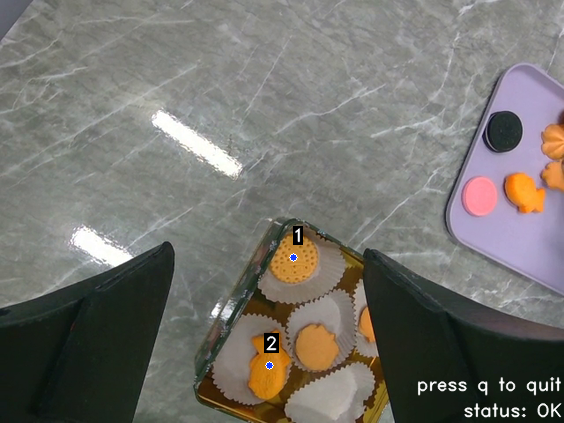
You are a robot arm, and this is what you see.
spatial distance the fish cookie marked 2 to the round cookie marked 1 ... 4.0 inches
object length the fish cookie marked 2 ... 2.4 inches
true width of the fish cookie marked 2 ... 1.5 inches
